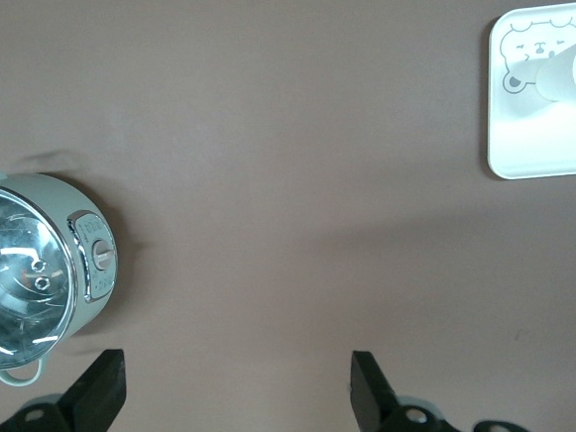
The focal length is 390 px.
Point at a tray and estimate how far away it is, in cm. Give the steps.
Pixel: (526, 133)
Edge pixels: (531, 8), (531, 177)
Size in the image = 177 - 8 = 169 px
True size ≈ 22.2 cm
Distance = focal length × true size / size in the image = 390 × 22.2 / 169 = 51.2 cm
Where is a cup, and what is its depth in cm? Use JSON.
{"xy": [561, 78], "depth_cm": 51.5}
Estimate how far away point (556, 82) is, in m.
0.52
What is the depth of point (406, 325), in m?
0.59
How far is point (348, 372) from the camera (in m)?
0.61
